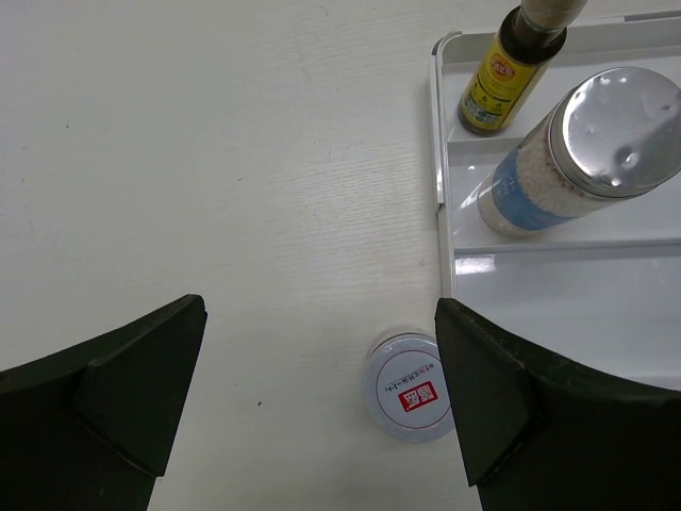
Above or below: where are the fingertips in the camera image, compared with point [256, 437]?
Above.
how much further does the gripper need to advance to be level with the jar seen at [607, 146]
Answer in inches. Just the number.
2.9
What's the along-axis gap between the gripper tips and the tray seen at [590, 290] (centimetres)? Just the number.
10.5
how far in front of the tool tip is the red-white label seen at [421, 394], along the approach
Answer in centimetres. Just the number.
1.0
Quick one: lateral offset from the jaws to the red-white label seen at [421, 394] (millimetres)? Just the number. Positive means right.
57
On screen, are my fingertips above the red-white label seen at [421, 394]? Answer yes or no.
Yes.
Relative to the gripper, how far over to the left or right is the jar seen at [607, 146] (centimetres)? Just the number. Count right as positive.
12.6
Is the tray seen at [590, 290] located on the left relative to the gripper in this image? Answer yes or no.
No.
